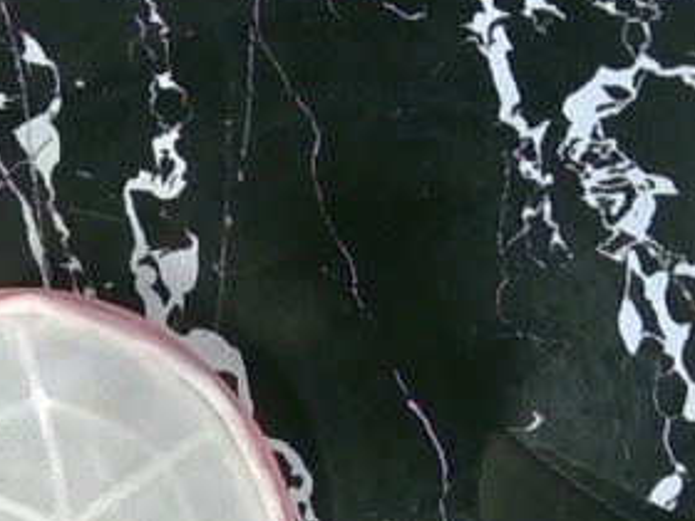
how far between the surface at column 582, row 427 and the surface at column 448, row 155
That's roughly 3.6 inches.
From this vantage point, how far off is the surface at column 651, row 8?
Maybe 12.1 inches.
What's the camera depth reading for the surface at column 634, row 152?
12.1 inches or so.
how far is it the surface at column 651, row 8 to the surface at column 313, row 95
About 4.0 inches apart.
